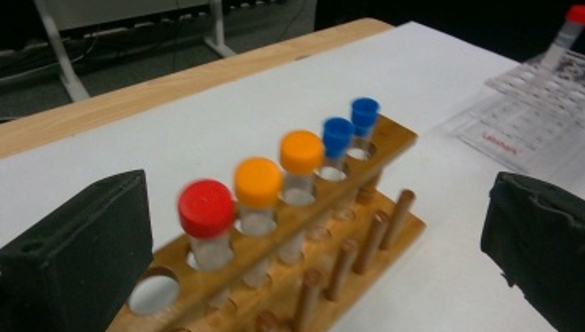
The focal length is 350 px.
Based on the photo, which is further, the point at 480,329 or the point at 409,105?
the point at 409,105

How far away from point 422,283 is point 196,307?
0.579 ft

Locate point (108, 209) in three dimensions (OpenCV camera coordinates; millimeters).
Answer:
(-37, 9, 69)

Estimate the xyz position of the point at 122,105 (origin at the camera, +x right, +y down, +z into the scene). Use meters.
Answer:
(-0.213, -0.076, 0.431)

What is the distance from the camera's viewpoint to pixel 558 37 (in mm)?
379

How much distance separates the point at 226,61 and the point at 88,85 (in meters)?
1.304

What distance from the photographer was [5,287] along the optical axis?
0.054m

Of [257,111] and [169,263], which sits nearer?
[169,263]

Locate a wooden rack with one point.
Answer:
(361, 244)

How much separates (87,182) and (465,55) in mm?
563

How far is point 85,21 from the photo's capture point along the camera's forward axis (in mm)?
1474

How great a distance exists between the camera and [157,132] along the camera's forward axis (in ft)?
1.193

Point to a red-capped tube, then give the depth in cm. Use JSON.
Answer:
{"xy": [207, 212], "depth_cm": 12.4}

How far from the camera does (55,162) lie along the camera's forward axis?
0.319 m

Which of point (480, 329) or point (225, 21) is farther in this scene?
point (225, 21)

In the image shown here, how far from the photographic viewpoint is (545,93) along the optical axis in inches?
13.47

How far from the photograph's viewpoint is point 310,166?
6.45 inches

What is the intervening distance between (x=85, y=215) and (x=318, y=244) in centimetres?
20.7

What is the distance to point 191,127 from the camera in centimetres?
37.4
